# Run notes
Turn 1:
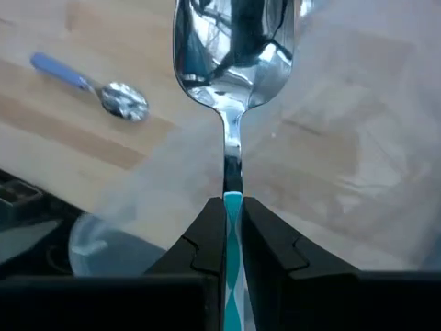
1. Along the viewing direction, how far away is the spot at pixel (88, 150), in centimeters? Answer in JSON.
{"answer_cm": 35.3}
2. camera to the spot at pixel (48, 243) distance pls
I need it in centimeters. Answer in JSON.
{"answer_cm": 37.8}
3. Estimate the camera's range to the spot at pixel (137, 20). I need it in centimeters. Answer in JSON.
{"answer_cm": 31.5}
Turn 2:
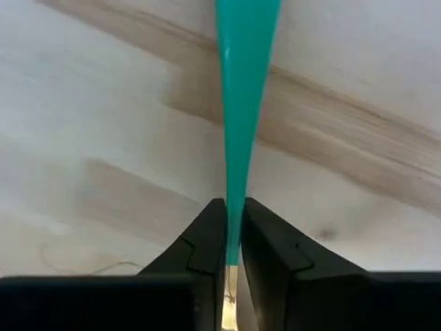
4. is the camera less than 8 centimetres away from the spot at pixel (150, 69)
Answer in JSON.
{"answer": false}
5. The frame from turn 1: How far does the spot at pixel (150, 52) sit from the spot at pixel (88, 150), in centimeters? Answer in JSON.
{"answer_cm": 13.7}
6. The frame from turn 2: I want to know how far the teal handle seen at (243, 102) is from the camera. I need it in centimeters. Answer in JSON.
{"answer_cm": 9.8}
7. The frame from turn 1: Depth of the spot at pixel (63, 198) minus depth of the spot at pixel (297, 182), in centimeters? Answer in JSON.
{"answer_cm": 7.8}
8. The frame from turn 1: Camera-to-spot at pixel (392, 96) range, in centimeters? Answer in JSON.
{"answer_cm": 26.5}
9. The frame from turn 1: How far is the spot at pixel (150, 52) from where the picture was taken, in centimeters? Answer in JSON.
{"answer_cm": 31.7}
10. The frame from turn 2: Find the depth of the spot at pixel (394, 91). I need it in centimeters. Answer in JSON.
{"answer_cm": 10.0}
